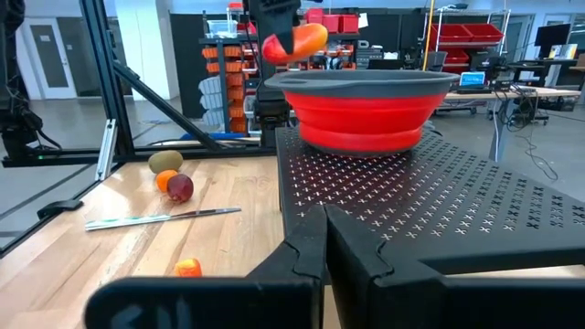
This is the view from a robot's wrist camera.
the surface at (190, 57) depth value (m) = 4.4
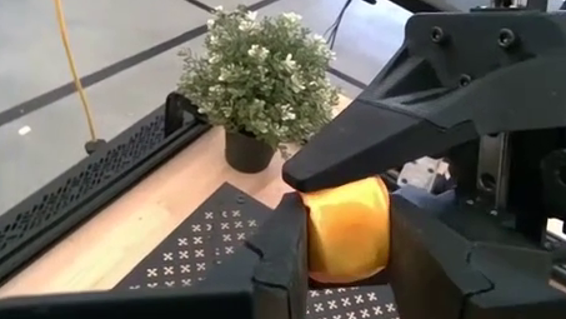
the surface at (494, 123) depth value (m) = 0.1
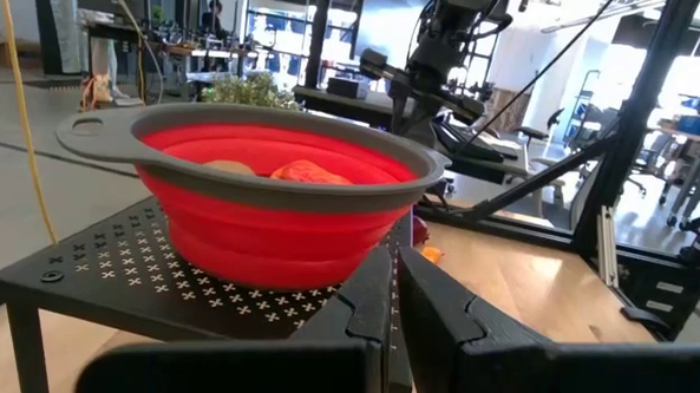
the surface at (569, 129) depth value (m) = 4.2
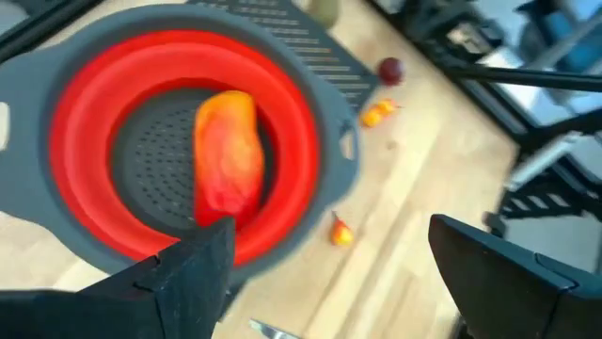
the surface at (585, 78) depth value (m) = 0.5
